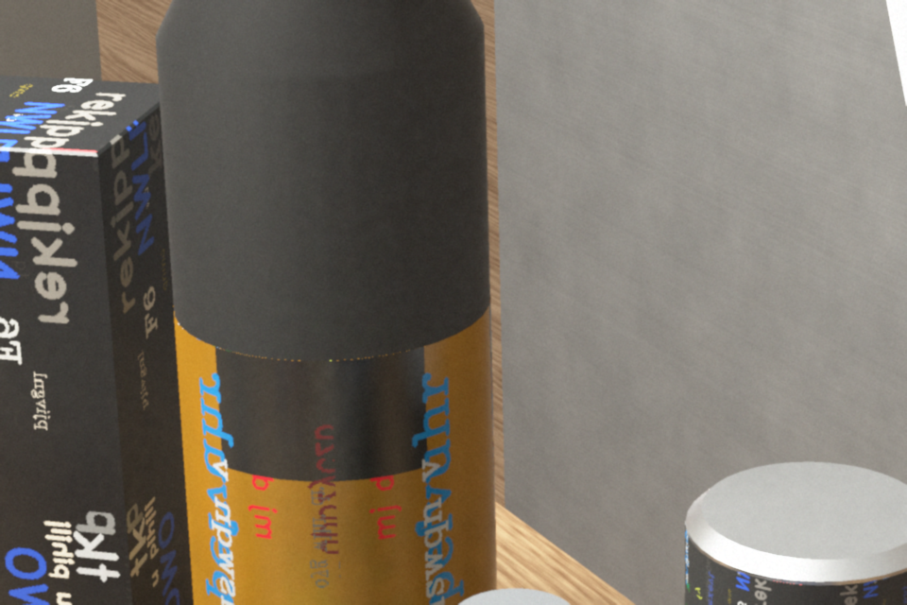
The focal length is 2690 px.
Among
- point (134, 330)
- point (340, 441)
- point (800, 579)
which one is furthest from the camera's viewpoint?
point (134, 330)

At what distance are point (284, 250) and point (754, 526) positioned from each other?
5.51 inches

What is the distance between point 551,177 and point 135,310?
103.8 centimetres

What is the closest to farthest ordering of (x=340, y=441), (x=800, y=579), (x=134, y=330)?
(x=800, y=579)
(x=340, y=441)
(x=134, y=330)

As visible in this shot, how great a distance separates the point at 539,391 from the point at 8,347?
112.2cm

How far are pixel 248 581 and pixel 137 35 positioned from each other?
3.338 meters

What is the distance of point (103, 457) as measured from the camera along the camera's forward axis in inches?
30.57

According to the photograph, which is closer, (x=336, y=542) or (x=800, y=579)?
(x=800, y=579)

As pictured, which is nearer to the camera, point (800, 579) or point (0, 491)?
point (800, 579)

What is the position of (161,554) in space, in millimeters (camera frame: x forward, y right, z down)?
(813, -88, 76)

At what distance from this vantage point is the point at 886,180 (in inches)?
57.84

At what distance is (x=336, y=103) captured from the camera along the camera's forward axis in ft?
2.236

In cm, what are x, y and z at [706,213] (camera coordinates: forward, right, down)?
(163.8, 15.4, -5.4)

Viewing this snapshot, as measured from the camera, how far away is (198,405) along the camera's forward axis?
0.732 m

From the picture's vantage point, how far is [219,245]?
0.704 meters

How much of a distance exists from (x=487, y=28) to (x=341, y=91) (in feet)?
10.953

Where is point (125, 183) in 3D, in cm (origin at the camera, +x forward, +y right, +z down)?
(76.3, -9.3, -3.4)

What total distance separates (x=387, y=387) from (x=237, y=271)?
0.050 m

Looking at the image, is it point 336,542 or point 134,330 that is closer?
point 336,542

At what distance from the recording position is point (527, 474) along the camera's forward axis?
1916 millimetres

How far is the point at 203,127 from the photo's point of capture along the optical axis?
69.5 cm

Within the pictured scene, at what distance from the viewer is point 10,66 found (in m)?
1.917

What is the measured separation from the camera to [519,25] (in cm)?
179.8
